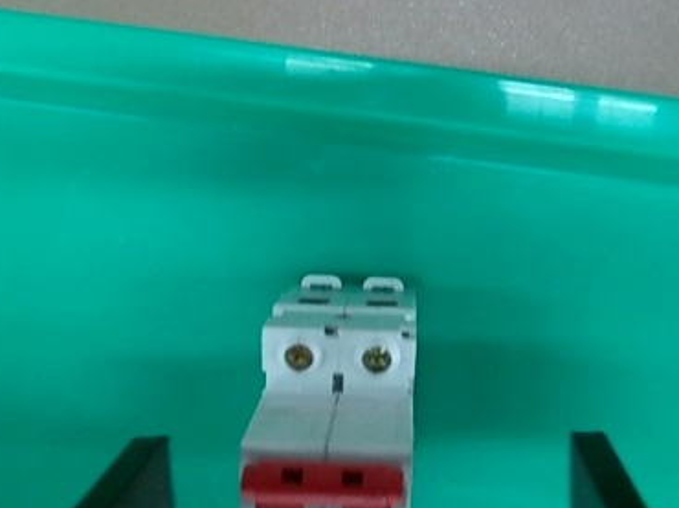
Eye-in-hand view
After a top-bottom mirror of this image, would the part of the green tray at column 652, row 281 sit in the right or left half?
right

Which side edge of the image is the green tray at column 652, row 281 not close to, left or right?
left

